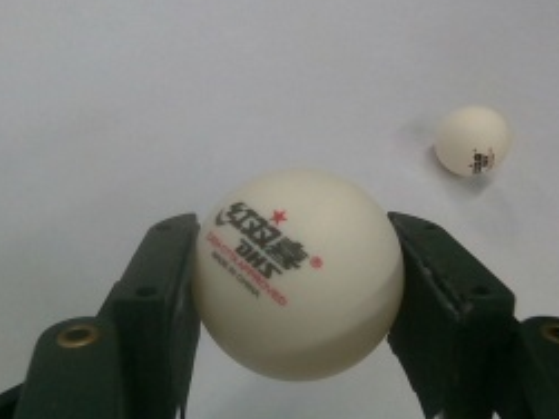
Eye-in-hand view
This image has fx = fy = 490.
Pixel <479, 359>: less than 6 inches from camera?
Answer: yep
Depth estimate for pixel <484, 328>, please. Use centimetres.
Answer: 6.3 centimetres
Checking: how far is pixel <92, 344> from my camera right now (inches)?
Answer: 2.6 inches
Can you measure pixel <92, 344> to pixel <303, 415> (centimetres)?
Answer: 14.5 centimetres
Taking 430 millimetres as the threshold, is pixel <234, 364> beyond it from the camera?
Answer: nope
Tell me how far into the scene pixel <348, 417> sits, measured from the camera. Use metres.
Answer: 0.195 metres
